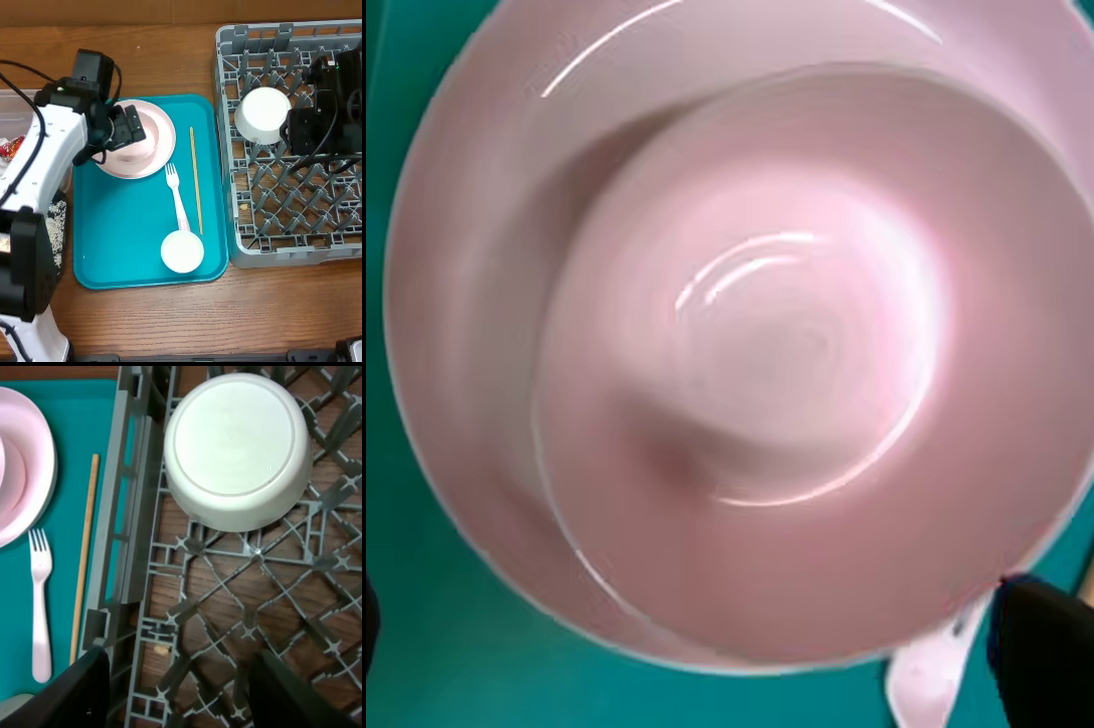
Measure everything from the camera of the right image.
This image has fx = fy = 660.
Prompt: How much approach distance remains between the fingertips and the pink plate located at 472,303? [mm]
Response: 73 millimetres

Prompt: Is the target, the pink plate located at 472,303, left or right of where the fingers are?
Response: left

